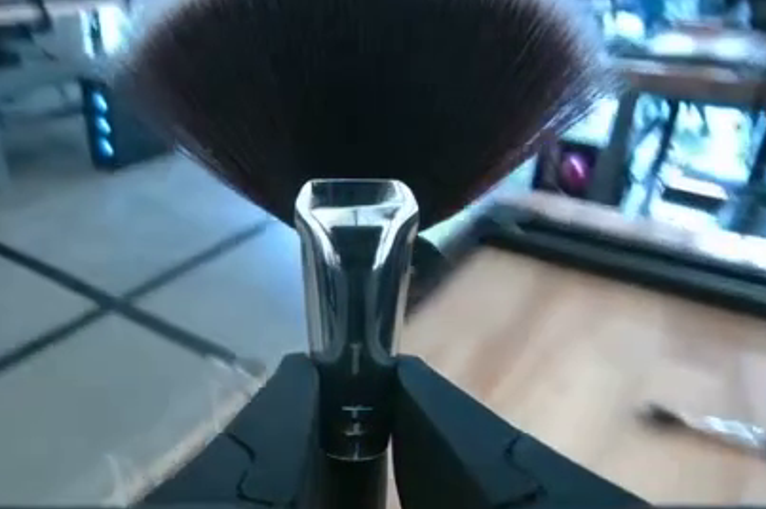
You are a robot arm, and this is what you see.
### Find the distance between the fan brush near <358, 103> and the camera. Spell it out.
ten centimetres

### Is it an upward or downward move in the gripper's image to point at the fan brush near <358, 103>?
up

